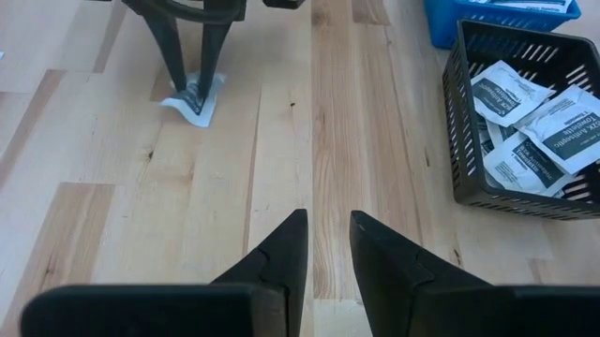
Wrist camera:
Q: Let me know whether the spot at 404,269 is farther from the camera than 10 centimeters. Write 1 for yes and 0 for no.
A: 0
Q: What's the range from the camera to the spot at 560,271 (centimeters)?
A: 21.0 centimeters
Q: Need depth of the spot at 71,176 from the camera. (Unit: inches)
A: 8.2 inches
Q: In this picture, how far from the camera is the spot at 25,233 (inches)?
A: 7.5 inches
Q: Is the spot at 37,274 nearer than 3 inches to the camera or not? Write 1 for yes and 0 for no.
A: 0
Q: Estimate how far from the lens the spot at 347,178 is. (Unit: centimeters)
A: 22.7 centimeters
